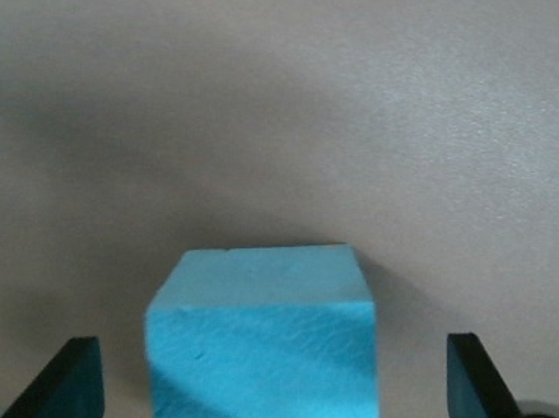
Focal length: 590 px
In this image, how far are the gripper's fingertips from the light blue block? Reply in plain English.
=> Distance from the claw tips to the light blue block is estimated at 0.8 in.
